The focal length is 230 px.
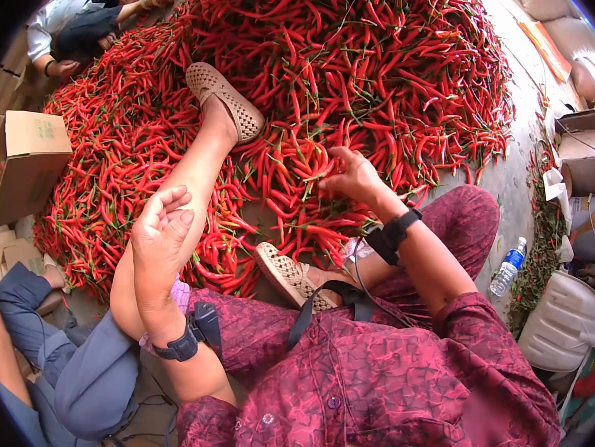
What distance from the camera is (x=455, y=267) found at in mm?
261

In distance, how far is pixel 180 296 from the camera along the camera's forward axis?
0.303 m

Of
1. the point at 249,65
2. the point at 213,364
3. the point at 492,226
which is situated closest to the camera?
the point at 213,364

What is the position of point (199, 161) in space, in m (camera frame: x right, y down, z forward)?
(-0.177, -0.113, 0.376)

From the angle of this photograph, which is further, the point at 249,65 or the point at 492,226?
the point at 249,65

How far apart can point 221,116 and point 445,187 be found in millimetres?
542

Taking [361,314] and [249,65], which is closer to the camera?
[361,314]

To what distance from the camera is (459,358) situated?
0.159 metres

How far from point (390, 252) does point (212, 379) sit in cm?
34.9

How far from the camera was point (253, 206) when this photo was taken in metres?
0.498

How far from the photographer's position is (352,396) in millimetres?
157

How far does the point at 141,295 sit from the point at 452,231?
0.478m

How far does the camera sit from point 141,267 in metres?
0.200

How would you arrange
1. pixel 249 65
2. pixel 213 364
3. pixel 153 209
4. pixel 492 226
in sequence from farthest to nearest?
1. pixel 249 65
2. pixel 492 226
3. pixel 213 364
4. pixel 153 209

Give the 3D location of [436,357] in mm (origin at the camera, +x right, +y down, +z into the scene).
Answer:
(142, 137, 173)

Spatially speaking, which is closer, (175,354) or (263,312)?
(175,354)

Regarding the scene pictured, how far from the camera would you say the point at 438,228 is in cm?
35.9

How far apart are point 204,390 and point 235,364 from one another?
94mm

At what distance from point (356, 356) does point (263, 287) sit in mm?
347

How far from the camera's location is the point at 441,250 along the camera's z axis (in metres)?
0.279

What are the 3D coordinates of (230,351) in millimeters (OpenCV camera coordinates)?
(-115, 213, 329)

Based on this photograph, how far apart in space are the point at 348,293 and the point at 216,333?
0.274 metres

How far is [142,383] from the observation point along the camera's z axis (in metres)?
0.512
